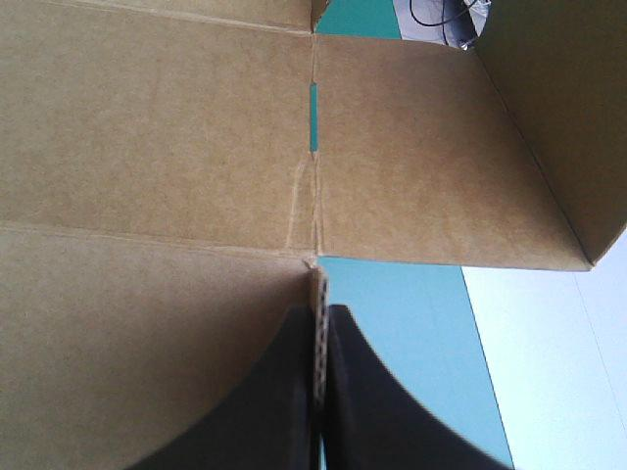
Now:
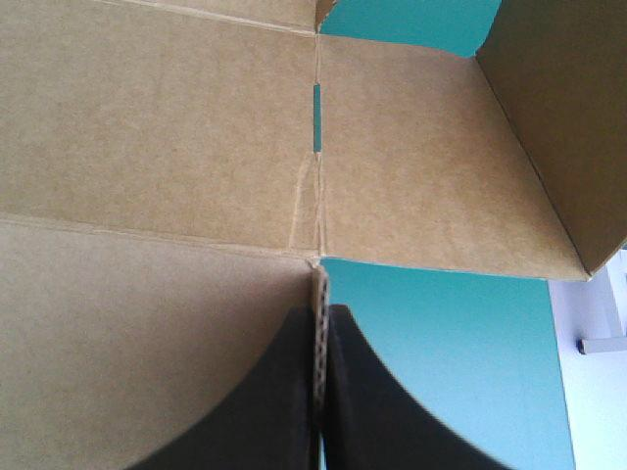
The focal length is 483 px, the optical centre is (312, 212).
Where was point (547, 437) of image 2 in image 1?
[446, 273]
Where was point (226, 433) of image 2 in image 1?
on the gripper
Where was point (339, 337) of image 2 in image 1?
on the gripper
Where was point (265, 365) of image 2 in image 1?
on the gripper
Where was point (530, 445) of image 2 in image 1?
[431, 282]
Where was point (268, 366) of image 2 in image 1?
on the gripper
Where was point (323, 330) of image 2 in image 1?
on the gripper
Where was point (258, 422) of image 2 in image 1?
on the gripper
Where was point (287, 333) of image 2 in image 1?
on the gripper
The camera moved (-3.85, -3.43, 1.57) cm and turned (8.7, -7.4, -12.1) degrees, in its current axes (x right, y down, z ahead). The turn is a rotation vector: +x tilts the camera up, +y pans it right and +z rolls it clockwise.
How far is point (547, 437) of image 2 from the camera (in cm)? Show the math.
In image 1: (446, 273)
Lens distortion: small
With the camera's turn undone = (446, 273) rotated by (-8.7, 7.4, 12.1) degrees = (497, 390)
Parallax in x = 497 - 547 = -50 px
Pixels from centre = 497 - 312 = 185 px
Depth = (focal length × move right - pixels from centre × move ahead) / parallax = (483 × (-3.85) - 185 × 1.57) / (-50) = (-1859.55 - 290.45) / (-50) = -2150 / (-50) = 43.0 cm
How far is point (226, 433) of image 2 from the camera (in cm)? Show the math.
In image 1: it moves with the camera, so can't triangulate
Estimated depth ≈ 6.7 cm
